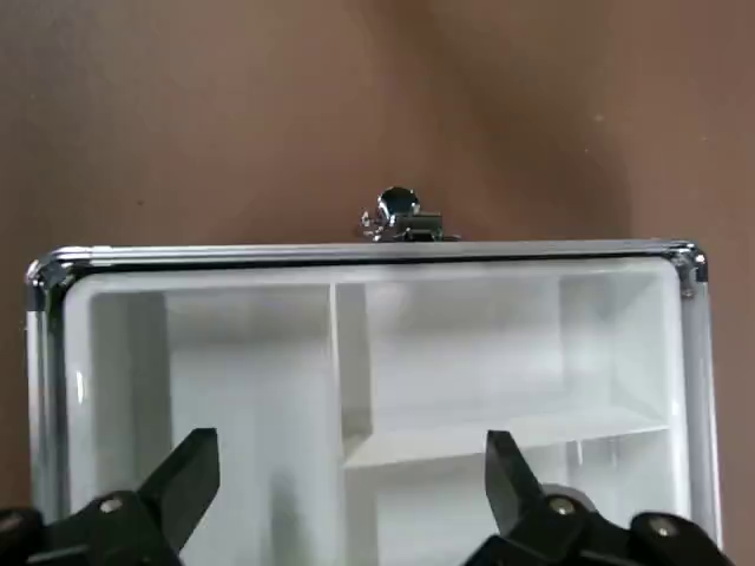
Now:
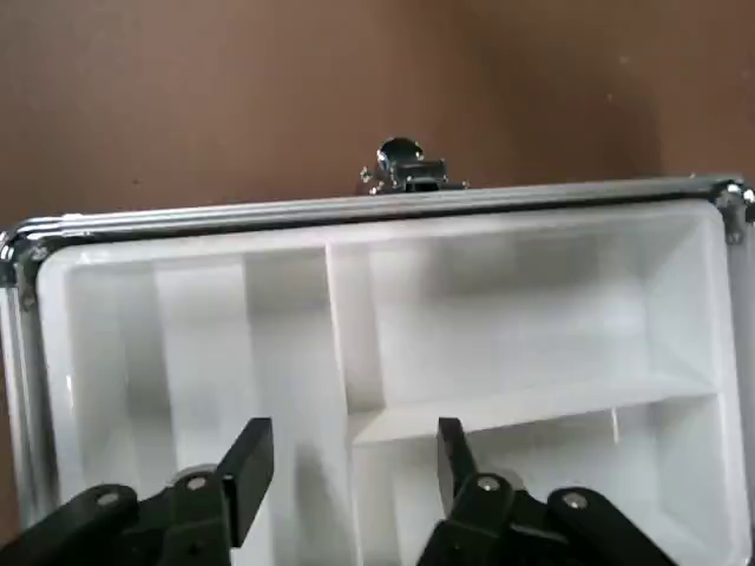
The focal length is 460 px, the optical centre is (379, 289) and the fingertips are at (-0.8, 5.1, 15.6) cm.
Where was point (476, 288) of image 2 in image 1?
[460, 328]
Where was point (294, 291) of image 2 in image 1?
[295, 322]
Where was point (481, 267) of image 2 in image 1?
[466, 309]
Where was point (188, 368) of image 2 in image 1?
[190, 383]
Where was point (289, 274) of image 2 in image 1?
[293, 306]
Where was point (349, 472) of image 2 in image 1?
[338, 492]
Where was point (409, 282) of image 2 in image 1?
[402, 319]
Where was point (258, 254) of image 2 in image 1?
[266, 288]
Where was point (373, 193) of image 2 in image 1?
[375, 241]
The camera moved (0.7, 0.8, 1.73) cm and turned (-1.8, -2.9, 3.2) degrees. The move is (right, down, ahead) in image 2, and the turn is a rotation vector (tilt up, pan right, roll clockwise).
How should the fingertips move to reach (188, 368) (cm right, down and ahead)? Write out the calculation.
Match in image 1: (190, 383)
Lens distortion: small
Without the rotation = (190, 383) rotated by (1.8, 2.9, -3.2) degrees = (223, 376)
Shift in x = 223 − 188 = 35 px
Pixels from centre = 223 − 379 = -156 px
Depth = (focal length × move right − pixels from centre × move ahead) ÷ shift = (460 × 0.7 − (-156) × 1.73) ÷ 35 = (322 − (-269.88)) ÷ 35 = 591.88 ÷ 35 = 16.9 cm
Right of the camera = (x − centre x) × depth ÷ focal length = (188 − 379) × 16.9 ÷ 460 = -7.0 cm
Down from the camera = (y − centre y) × depth ÷ focal length = (368 − 289) × 16.9 ÷ 460 = 2.9 cm
Offset = (right, down, depth) − fingertips = (-7.0, 2.9, 16.9) − (-0.8, 5.1, 15.6) = (-6.2, -2.2, 1.3) cm
Between the fingers? no
